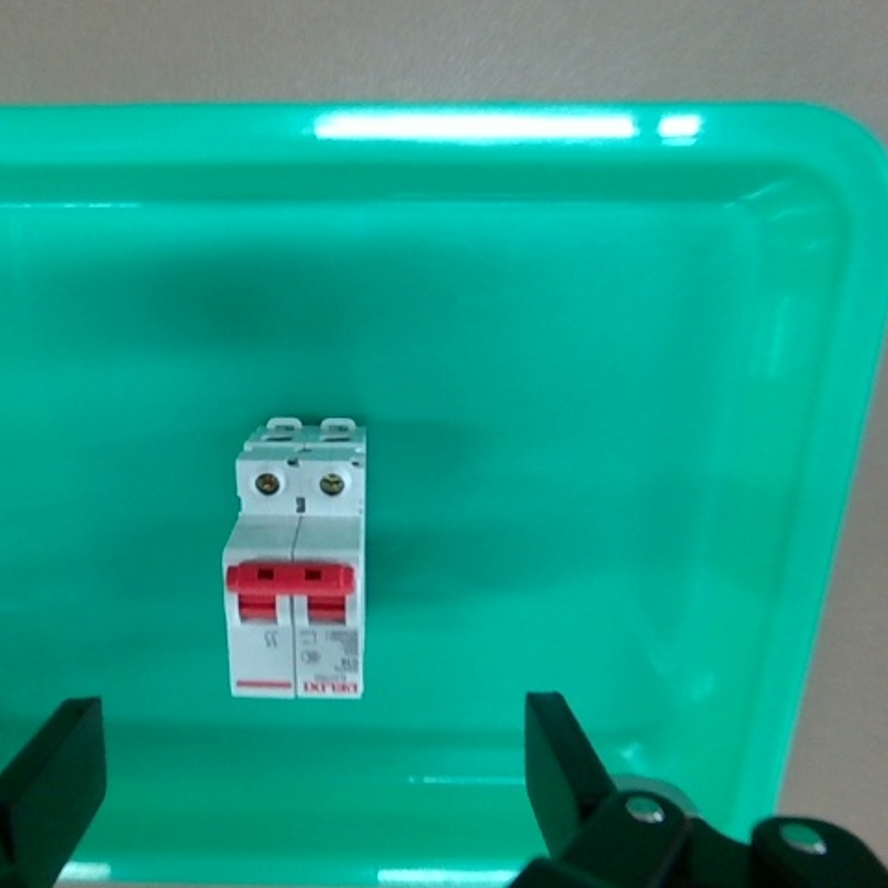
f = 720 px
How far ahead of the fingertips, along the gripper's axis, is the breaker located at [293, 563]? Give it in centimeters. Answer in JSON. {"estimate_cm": 2.2}
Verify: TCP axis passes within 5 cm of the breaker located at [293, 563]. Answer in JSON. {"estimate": true}
